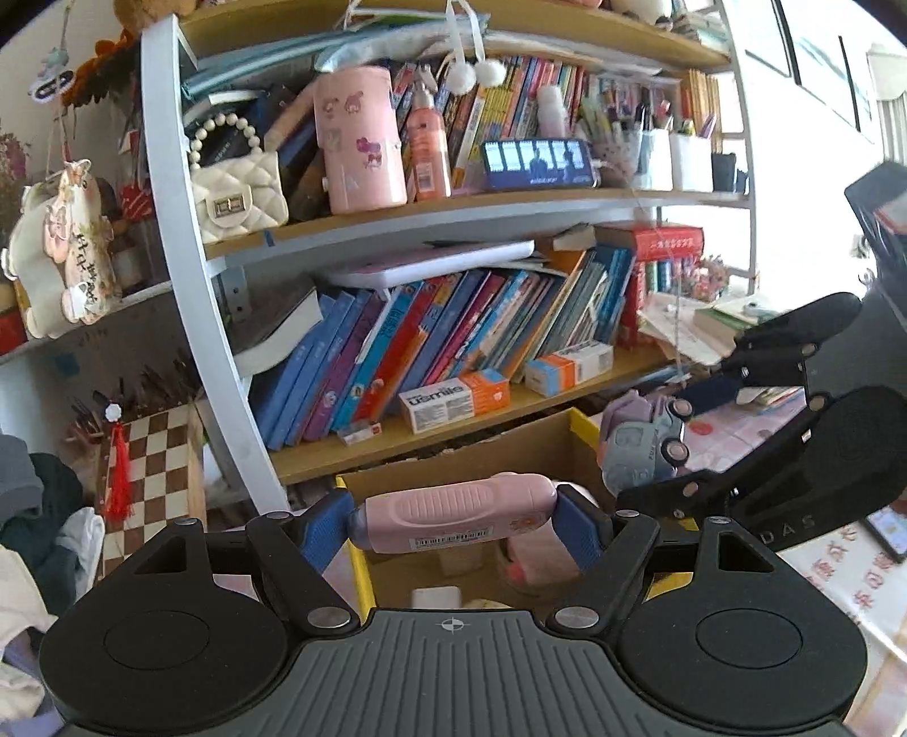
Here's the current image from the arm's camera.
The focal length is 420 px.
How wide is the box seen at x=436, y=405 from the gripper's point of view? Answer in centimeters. 5.9 centimeters
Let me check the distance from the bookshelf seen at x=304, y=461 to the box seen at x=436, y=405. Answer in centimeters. 18.9 centimeters
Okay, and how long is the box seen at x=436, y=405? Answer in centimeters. 15.1 centimeters
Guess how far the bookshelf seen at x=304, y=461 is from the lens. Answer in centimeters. 52.1 centimeters
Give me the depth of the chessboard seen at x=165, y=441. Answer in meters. 0.414 meters
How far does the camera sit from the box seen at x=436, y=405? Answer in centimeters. 55.0 centimeters
